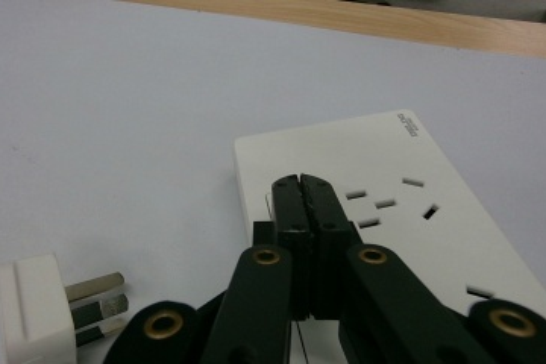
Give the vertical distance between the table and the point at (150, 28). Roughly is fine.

about 0 cm

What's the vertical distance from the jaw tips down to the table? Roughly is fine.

about 3 cm

